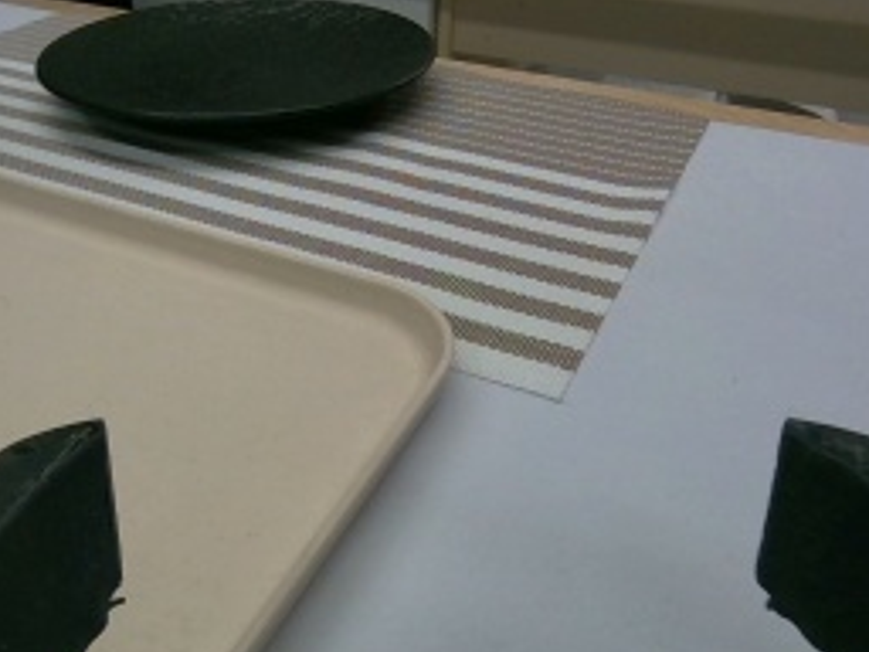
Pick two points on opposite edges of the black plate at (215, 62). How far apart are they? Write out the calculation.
Real span ≈ 19.9 cm
Opposite edges: (38, 74), (432, 51)
Apparent span = √((432 - 38)² + (74 - 51)²) = 395 px
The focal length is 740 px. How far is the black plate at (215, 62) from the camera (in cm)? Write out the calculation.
Depth = focal length × real span / apparent span = 740 × 19.9 / 395 = 37.3 cm
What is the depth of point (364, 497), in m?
0.175
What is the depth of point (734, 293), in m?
0.257
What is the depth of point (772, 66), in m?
1.227
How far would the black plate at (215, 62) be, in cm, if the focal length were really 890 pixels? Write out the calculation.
Depth = focal length × real span / apparent span = 890 × 19.9 / 395 = 44.8 cm
